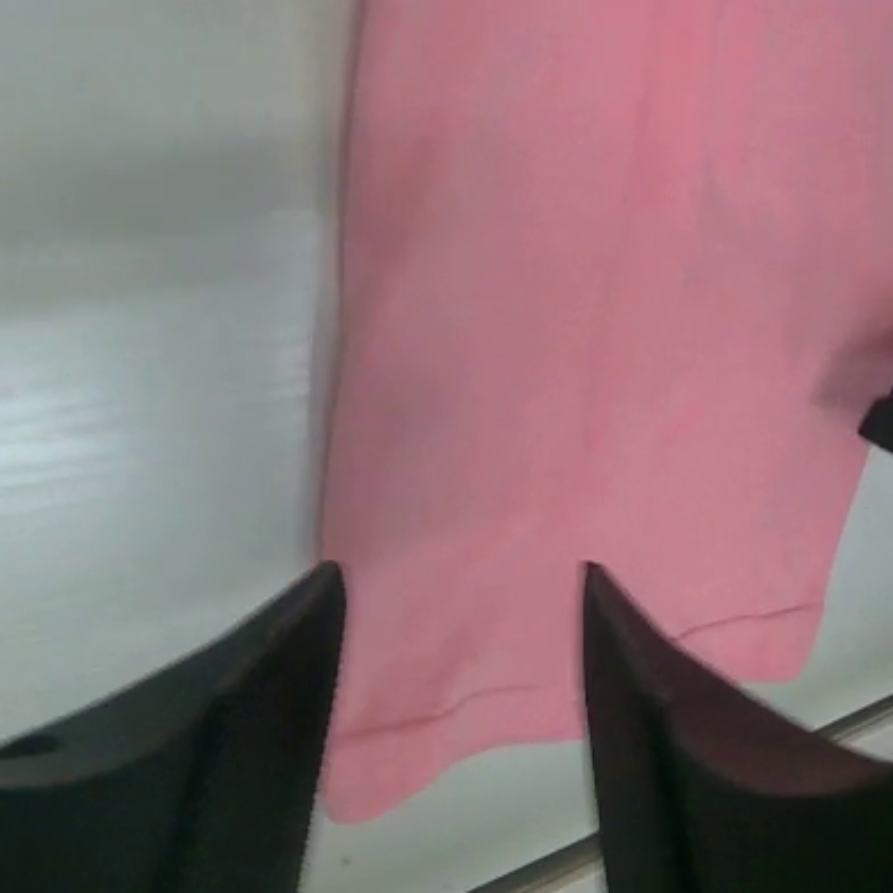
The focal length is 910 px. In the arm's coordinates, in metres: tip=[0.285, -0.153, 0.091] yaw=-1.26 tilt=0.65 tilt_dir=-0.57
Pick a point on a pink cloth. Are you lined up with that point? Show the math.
Pink cloth: at (655, 145)
Spot straight below the gripper: (291, 404)
Error right in the picture ≈ 0.100 m
Error up in the picture ≈ 0.052 m
Picture right, in the arm's axes = (cos(yaw), sin(yaw)) = (cos(-1.26), sin(-1.26)) = (0.306, -0.952)
Picture up, in the arm's axes = (-sin(yaw), cos(yaw)) = (0.952, 0.306)
Move = error right · picture right + error up · picture up = 0.100 · (0.306, -0.952) + 0.052 · (0.952, 0.306) = (0.080, -0.079) m
Target = tip + move = (0.285, -0.153) + (0.080, -0.079) = (0.365, -0.232) m
Distance to move = √(0.080² + (-0.079)²) = 0.112 m
Lined up (within 0.02 m)? 0.112 ≥ 0.02, so no
